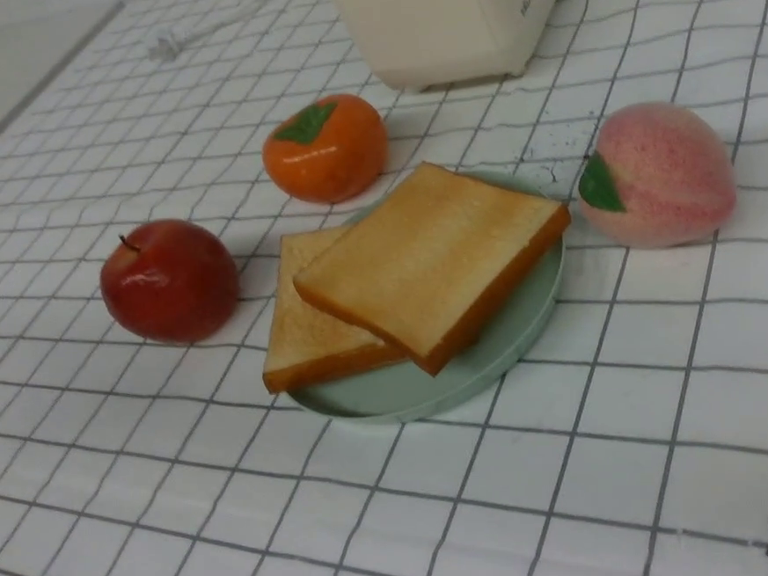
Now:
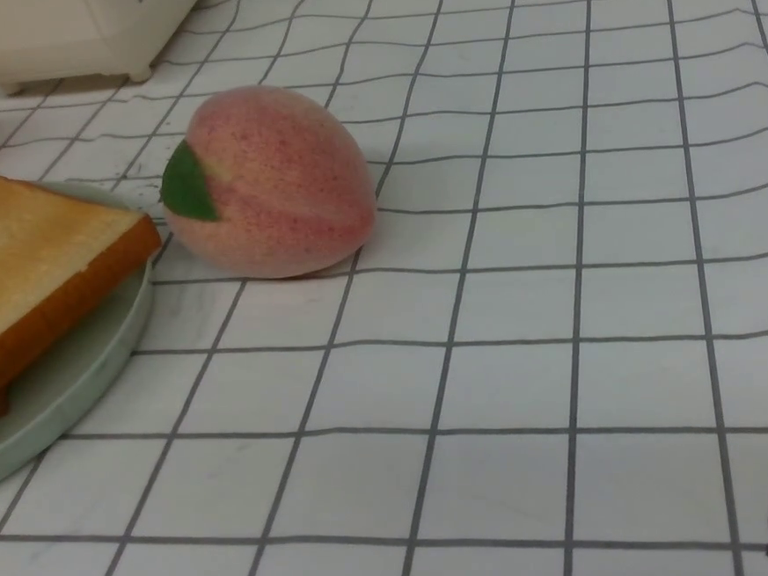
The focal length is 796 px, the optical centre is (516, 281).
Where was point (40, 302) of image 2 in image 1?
[502, 268]
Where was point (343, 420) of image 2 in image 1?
[721, 361]
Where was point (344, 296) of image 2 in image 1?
[710, 261]
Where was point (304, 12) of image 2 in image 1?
[647, 0]
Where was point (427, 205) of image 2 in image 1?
out of view
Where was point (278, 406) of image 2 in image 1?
[668, 347]
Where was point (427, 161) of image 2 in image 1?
out of view
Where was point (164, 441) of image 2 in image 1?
[589, 368]
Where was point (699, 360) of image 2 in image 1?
out of view
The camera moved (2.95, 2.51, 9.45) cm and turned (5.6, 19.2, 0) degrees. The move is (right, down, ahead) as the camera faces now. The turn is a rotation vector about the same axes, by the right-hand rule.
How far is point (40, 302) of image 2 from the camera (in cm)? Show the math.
Match in image 1: (502, 268)
Lens distortion: small
Without the rotation = (502, 268) rotated by (-5.6, -19.2, 0) degrees = (222, 348)
Disparity in x = 222 − 40 = 182 px
Pixels from centre = 222 − 516 = -294 px
Depth = (focal length × move right − pixels from centre × move ahead) ÷ disparity = (796 × 2.95 − (-294) × 9.45) ÷ 182 = (2348.2 − (-2778.3)) ÷ 182 = 5126.5 ÷ 182 = 28.2 cm
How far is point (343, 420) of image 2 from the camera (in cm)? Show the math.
Match in image 1: (721, 361)
Lens distortion: small
Without the rotation = (721, 361) rotated by (-5.6, -19.2, 0) degrees = (451, 438)
Disparity in x = 451 − 343 = 108 px
Pixels from centre = 451 − 516 = -65 px
Depth = (focal length × move right − pixels from centre × move ahead) ÷ disparity = (796 × 2.95 − (-65) × 9.45) ÷ 108 = (2348.2 − (-614.25)) ÷ 108 = 2962.45 ÷ 108 = 27.4 cm
